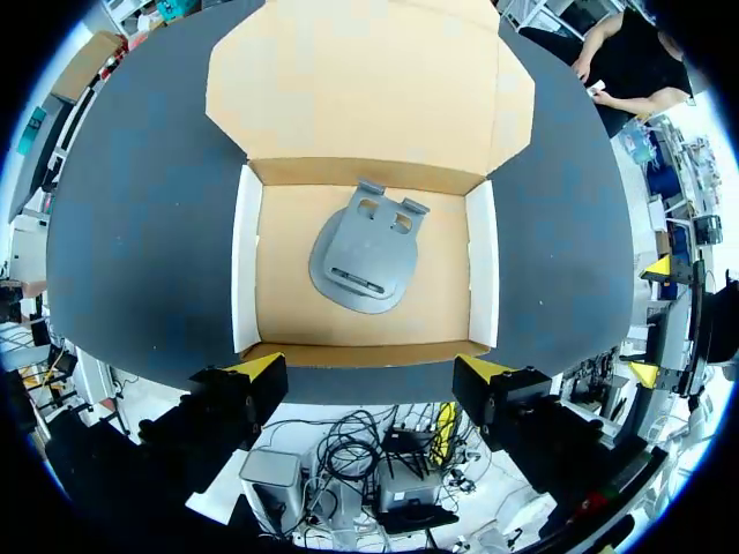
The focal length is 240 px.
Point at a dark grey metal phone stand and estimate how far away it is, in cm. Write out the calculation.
Location: (365, 251)
Edges: (342, 305), (390, 199)
Size in the image = √((390 - 342)² + (305 - 199)²) = 116 px
True size ≈ 9.0 cm
Depth = focal length · true size / size in the image = 240 · 9.0 / 116 = 18.6 cm
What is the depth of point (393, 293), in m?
0.177
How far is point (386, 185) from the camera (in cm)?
19.7
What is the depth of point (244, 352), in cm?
15.1
